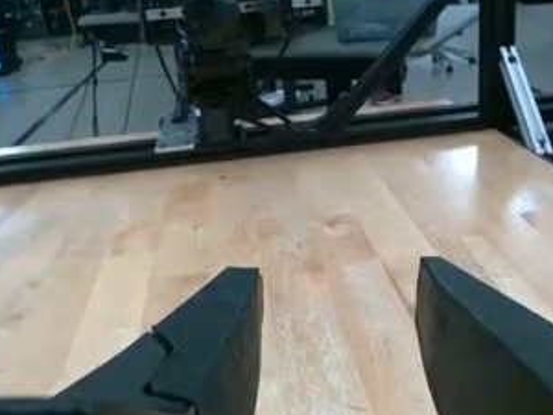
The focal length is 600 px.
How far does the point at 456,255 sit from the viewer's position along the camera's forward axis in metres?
0.479

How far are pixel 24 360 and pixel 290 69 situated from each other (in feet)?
2.615

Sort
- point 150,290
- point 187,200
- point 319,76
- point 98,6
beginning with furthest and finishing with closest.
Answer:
point 98,6, point 319,76, point 187,200, point 150,290

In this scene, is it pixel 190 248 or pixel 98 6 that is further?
pixel 98 6

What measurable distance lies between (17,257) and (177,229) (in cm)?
14.7

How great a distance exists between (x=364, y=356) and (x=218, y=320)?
31.5 centimetres

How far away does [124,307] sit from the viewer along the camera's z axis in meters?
0.458

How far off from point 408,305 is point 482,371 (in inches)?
13.89

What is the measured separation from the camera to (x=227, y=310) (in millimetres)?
82

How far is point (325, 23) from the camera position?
24.47 inches

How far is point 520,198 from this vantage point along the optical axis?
1.853 feet

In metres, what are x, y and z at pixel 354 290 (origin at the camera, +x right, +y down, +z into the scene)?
(0.058, 0.061, 0.448)

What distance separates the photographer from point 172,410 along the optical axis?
5.6cm

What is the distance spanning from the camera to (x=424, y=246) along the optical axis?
0.501 m

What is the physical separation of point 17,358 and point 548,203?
46.2 cm

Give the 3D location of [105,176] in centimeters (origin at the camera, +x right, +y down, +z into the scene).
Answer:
(-20.9, -3.9, 73.5)

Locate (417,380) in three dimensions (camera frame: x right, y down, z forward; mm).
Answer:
(82, 101, 353)

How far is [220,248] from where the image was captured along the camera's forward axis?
533 mm

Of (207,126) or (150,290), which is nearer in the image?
(150,290)

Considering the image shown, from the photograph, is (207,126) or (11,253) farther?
(207,126)

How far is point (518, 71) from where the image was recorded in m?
0.721

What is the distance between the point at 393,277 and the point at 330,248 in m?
0.072

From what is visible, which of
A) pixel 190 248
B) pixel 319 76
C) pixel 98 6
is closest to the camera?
pixel 190 248
